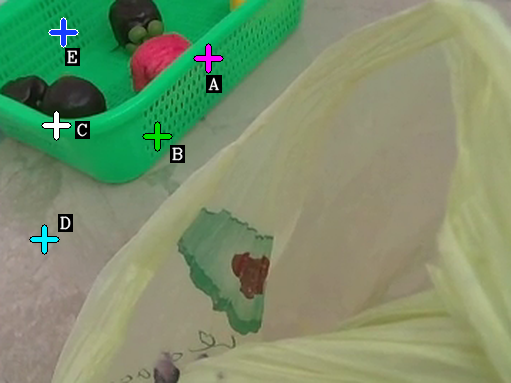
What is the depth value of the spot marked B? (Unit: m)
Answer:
The spot marked B sits about 0.469 m away.
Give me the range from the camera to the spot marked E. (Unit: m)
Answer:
It's roughly 0.608 m from the lens.
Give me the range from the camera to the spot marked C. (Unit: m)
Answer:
That's 0.397 m.
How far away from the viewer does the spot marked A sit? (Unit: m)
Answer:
About 0.480 m.
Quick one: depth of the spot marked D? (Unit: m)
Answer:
0.448 m or so.
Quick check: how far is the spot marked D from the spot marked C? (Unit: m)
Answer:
About 0.107 m, straight-line.
